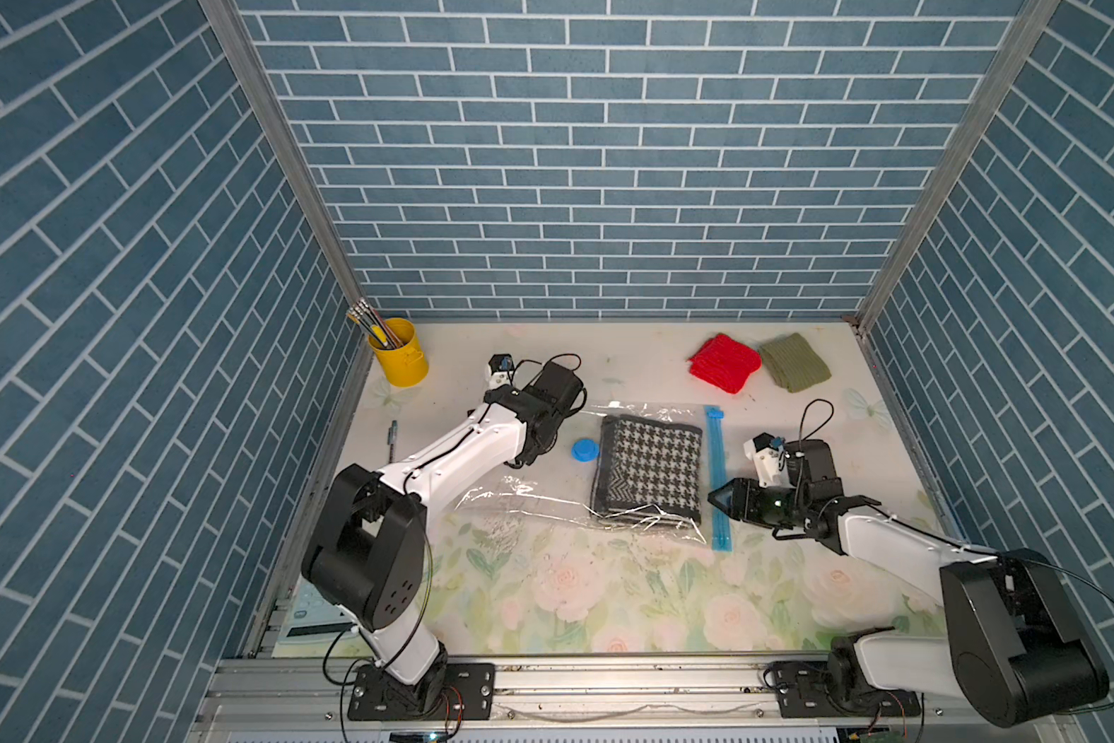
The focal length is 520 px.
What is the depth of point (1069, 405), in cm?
73.2
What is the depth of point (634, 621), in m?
0.819
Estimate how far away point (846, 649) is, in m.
0.671
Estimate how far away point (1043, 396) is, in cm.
77.5
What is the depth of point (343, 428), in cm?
106.2
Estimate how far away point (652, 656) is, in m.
0.798
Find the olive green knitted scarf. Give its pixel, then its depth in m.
(791, 360), 1.101 m
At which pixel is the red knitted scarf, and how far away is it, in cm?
(725, 363), 110.1 cm
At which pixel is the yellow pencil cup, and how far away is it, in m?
(406, 366), 1.070 m
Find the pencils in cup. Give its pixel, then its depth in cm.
(364, 313), 101.8 cm
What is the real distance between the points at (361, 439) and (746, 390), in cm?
79.2
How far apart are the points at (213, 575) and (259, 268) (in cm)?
48.1
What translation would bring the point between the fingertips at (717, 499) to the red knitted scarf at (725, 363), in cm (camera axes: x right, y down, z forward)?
6.1, -23.9, 19.4
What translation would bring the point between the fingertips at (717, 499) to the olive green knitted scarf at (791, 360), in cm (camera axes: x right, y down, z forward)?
20.0, -24.5, 19.4
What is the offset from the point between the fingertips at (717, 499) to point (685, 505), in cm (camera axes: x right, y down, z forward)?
-5.9, 0.7, -1.4
